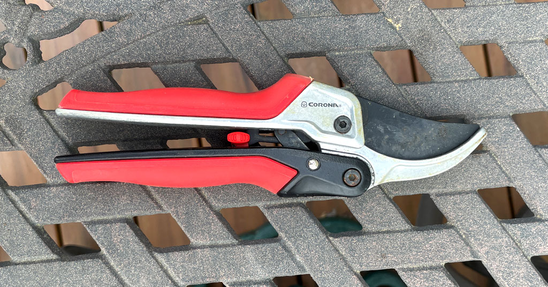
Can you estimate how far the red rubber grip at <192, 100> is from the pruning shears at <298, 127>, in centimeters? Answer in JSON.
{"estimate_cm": 5.3}
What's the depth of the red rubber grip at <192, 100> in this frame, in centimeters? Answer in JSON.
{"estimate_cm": 25.5}
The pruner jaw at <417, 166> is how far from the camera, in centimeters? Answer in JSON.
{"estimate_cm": 27.0}
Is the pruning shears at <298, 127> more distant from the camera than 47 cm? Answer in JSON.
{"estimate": false}
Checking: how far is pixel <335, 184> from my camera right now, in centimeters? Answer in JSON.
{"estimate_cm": 26.7}
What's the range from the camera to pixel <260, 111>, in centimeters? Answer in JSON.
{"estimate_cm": 25.8}
